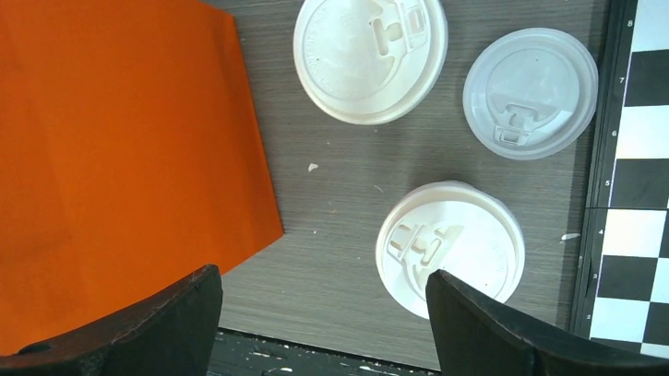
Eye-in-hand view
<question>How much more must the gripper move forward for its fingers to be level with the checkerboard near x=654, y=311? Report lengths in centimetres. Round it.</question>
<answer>Roughly 6 cm ahead of the tips.</answer>
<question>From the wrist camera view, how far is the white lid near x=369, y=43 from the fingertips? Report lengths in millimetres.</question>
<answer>approx 142 mm</answer>
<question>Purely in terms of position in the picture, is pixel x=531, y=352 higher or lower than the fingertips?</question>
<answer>Pixel x=531, y=352 is lower in the picture.</answer>
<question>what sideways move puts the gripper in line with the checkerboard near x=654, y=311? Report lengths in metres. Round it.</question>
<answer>0.25 m right or so.</answer>
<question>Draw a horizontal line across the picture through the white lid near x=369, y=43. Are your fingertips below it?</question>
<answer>Yes.</answer>
